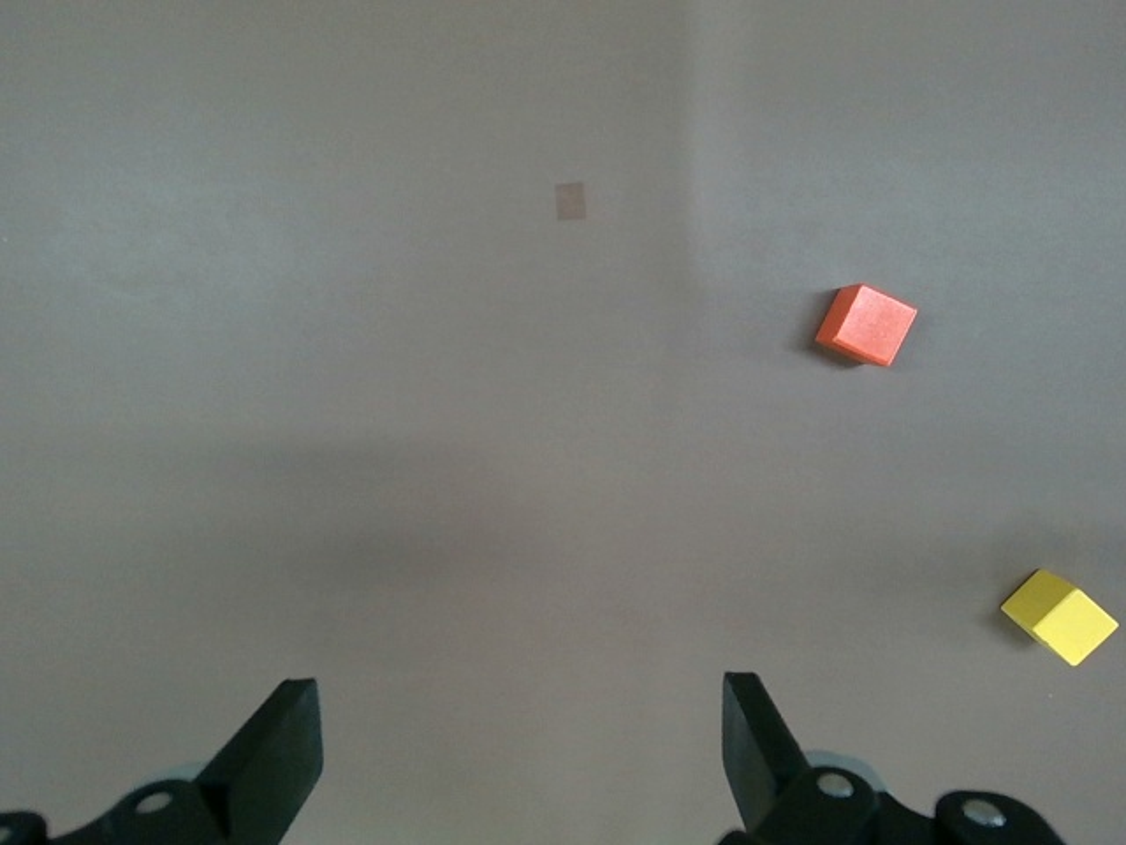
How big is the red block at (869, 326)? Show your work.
True size ≈ 6.0 cm
Opposite edges: (831, 307), (901, 342)
Size in pixels = √((901 - 831)² + (342 - 307)²) = 78 px
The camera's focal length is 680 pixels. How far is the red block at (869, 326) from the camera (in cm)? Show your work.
Distance = focal length × true size / size in pixels = 680 × 6.0 / 78 = 52.3 cm
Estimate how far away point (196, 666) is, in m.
0.632
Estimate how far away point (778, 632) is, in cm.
60.4
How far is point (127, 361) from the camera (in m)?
0.594
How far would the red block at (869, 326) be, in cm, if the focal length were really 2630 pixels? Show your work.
Distance = focal length × true size / size in pixels = 2630 × 6.0 / 78 = 202.3 cm
